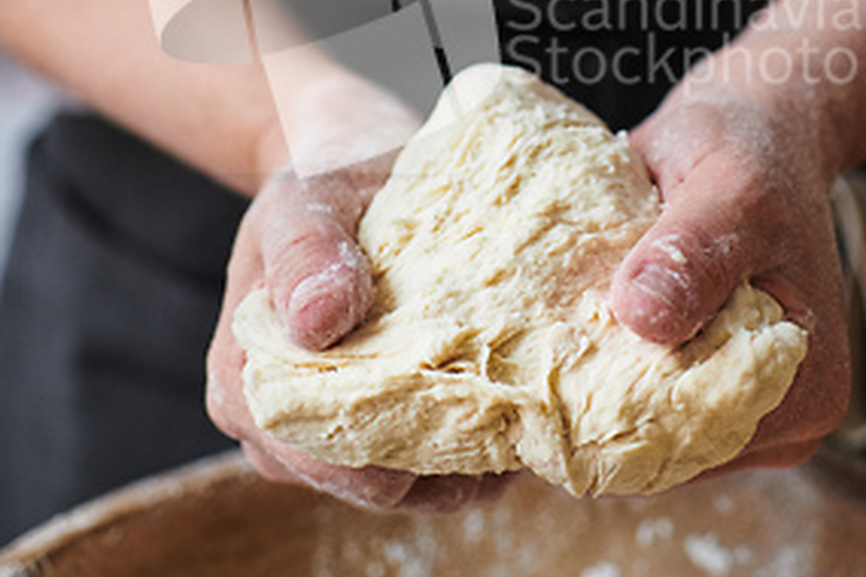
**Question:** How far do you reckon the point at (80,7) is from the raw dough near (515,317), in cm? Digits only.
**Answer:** 26.9

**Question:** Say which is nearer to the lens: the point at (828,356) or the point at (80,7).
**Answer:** point at (828,356)

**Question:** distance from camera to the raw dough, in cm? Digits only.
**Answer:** 76.3

